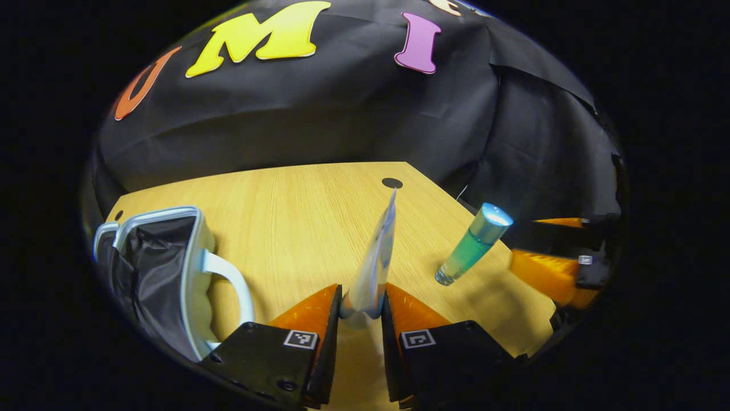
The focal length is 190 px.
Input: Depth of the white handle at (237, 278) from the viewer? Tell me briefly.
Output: Around 15.0 centimetres.
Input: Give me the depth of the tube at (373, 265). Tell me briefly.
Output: 11.3 centimetres from the camera.
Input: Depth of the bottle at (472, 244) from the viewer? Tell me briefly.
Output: Approximately 16.4 centimetres.
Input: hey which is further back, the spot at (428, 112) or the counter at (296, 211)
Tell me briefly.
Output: The more distant is the spot at (428, 112).
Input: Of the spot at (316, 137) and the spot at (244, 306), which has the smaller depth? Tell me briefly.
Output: The closer one is the spot at (244, 306).
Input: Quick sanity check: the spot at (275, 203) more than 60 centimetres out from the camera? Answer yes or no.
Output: no
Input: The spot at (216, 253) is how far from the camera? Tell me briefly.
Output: Depth: 19.9 centimetres.
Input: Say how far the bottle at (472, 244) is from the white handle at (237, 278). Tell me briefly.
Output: They're about 25.5 centimetres apart.
